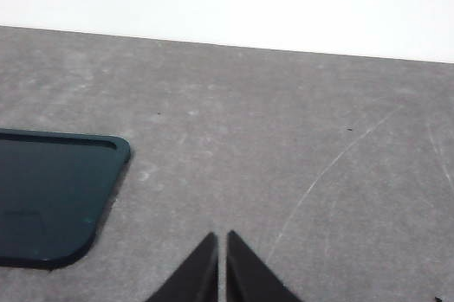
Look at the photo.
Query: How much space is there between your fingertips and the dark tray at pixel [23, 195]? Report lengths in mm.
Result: 247 mm
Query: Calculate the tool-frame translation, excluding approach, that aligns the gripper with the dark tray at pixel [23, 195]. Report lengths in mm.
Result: left: 157 mm, then down: 74 mm
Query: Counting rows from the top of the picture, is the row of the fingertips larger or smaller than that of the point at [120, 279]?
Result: smaller
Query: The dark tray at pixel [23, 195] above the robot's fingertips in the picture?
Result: yes
